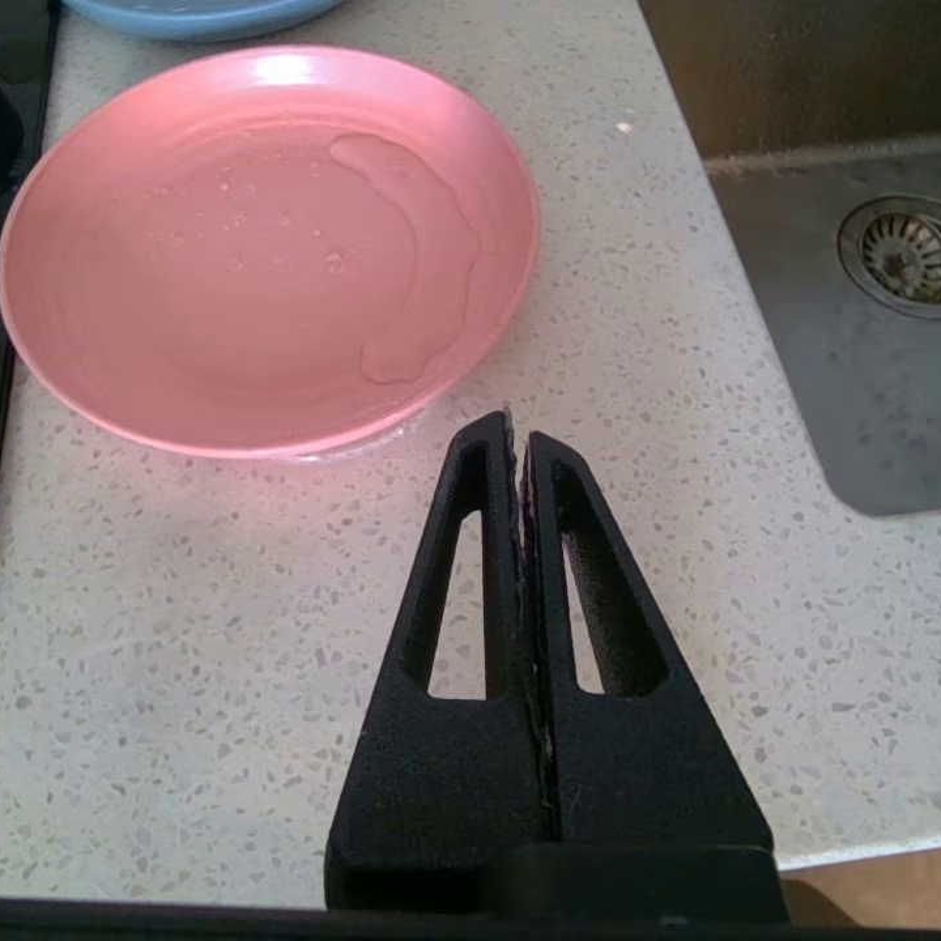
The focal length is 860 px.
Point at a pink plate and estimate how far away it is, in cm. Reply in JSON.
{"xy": [271, 239], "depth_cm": 35.0}
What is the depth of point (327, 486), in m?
0.311
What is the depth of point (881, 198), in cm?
64.6
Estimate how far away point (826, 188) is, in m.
0.652
